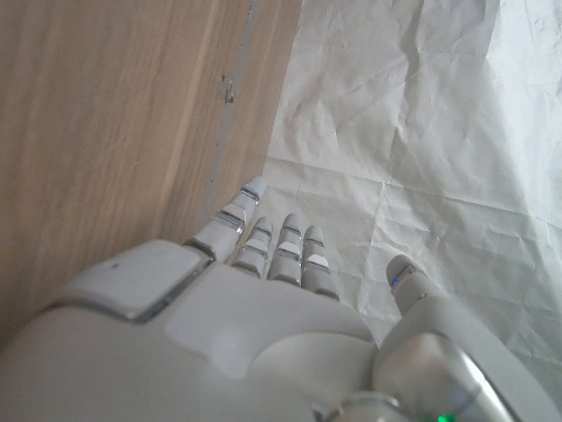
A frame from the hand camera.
Answer this for the image: point [1, 176] closer to the camera than point [261, 130]? (yes/no)
yes

For this image, determine the depth of point [227, 134]. Answer in a sentence.
Measured from the camera, point [227, 134] is 29.5 cm away.

How far is point [19, 261] to point [536, 284]? Answer in a sentence.
In the real scene, point [19, 261] and point [536, 284] are separated by 64.7 cm, point to point.

Roughly how much farther back than point [118, 107] is point [536, 284]? Answer in a sentence.
Subtracting the depth of point [118, 107] from that of point [536, 284] gives 28.3 cm.

distance camera point [19, 261]
Answer in a sentence.
The camera depth at point [19, 261] is 10.7 cm.

Distance of point [549, 181] from the lens? Answer in a sentence.
Looking through the camera, point [549, 181] is about 43.8 cm away.

